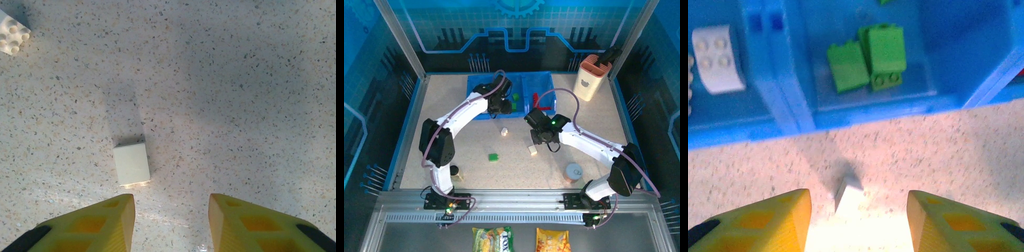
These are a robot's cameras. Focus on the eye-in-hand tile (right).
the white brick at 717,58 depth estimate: 18.5 centimetres.
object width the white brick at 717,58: 3.3 centimetres.
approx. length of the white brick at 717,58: 6.1 centimetres.
